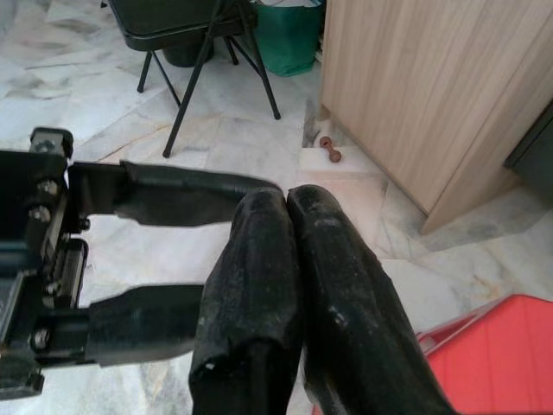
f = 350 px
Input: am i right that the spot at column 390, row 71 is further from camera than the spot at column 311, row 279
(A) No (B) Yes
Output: B
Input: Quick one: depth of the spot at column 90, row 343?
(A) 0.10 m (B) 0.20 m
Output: A
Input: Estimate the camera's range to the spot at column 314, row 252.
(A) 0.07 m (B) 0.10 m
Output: A
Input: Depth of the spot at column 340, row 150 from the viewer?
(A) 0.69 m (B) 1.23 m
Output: B
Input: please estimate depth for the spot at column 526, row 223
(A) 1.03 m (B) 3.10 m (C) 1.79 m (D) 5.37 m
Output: A
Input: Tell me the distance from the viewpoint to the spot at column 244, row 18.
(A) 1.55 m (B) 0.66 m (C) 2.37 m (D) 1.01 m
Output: D
